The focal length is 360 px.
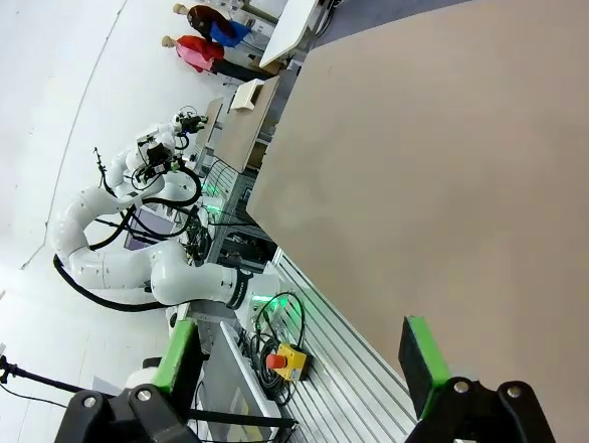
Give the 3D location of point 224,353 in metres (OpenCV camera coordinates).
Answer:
(-0.252, 0.478, 1.245)

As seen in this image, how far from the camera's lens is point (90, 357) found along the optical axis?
3049 millimetres

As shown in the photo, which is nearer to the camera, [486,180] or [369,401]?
[486,180]

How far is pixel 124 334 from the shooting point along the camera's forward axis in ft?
11.903

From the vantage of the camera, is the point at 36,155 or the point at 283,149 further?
the point at 36,155

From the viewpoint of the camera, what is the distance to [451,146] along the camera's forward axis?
0.487 meters

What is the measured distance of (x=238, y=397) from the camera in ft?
3.401

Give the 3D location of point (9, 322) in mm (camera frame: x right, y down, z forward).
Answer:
(-2916, 1026, 2816)

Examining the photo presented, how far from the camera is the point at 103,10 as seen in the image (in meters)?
4.093

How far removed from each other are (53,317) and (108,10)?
4.158 meters

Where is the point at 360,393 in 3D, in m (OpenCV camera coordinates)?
(0.135, 0.348, 0.678)

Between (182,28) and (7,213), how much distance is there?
381.2cm

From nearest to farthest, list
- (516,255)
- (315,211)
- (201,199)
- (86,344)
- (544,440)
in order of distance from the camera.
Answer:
(544,440) < (516,255) < (315,211) < (201,199) < (86,344)

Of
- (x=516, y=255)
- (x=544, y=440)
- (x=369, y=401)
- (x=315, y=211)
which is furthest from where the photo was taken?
(x=315, y=211)

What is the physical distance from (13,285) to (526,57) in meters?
4.787

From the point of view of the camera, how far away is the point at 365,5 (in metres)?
3.058

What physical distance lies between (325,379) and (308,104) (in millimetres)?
740

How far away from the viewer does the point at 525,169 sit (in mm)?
367

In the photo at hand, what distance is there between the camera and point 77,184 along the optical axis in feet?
15.620

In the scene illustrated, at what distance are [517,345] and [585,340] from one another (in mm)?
79

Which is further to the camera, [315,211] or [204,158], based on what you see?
[204,158]

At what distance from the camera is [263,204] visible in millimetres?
1086

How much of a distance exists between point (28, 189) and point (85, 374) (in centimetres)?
306.6
